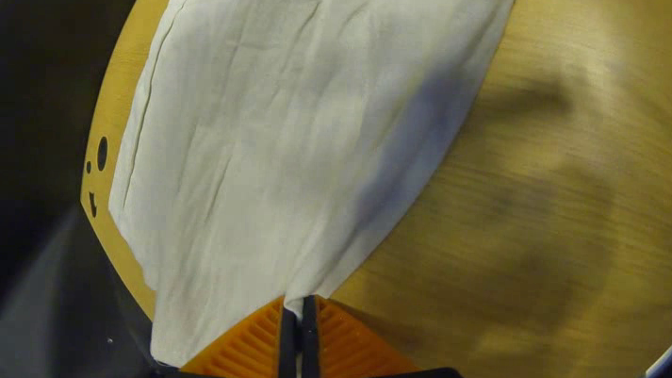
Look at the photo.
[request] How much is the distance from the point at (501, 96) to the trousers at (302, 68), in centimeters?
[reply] The distance is about 11 centimeters.
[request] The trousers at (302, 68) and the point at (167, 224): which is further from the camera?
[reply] My answer is the point at (167, 224).
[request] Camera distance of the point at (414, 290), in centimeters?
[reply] Approximately 13 centimeters.
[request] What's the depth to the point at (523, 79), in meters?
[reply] 0.10 meters.
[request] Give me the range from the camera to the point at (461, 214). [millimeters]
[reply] The depth is 121 millimeters.
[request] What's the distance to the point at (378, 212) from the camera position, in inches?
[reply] That's 6 inches.
